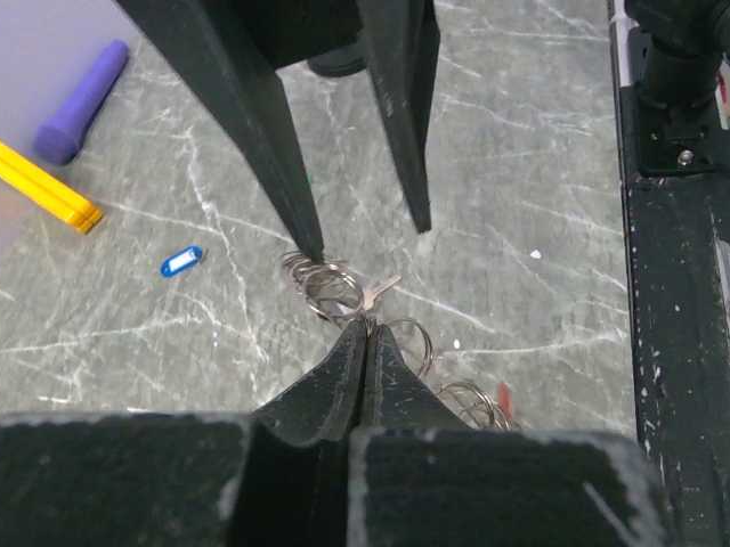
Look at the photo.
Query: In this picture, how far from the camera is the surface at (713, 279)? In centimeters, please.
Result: Around 36.6 centimeters.
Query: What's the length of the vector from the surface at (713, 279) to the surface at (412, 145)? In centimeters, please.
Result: The distance is about 34.7 centimeters.
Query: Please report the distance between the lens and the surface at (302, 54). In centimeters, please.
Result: About 18.1 centimeters from the camera.
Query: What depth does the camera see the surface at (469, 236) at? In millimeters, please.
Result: It's 452 millimeters away.
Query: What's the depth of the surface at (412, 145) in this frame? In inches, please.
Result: About 5.4 inches.
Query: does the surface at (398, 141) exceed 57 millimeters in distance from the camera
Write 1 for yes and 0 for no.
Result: 1
